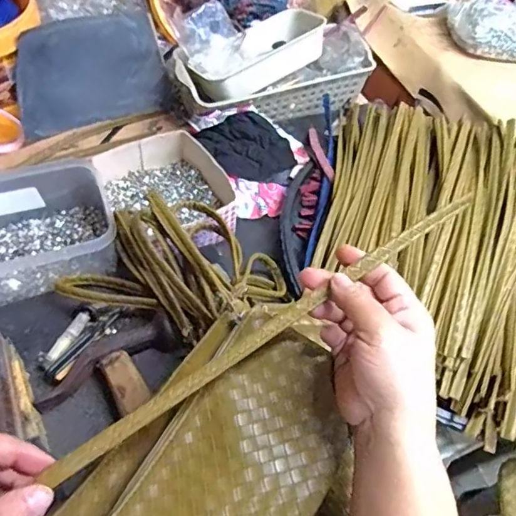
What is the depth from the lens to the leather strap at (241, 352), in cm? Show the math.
Opposite edges: (44, 482), (465, 197)
True span parallel to the image plane ~ 32.1 cm
Span in the image = sqrt((465 - 44)**2 + (482 - 197)**2) = 508 px
Focal length ~ 490 px
Distance from the camera = focal length * true span / span in the image = 490 * 32.1 / 508 = 31.0 cm
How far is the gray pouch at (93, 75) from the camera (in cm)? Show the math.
Opposite edges: (16, 93), (163, 58)
True span parallel to the image plane ~ 21.2 cm
Span in the image = sqrt((163 - 16)**2 + (93 - 58)**2) = 151 px
Distance from the camera = focal length * true span / span in the image = 490 * 21.2 / 151 = 68.8 cm
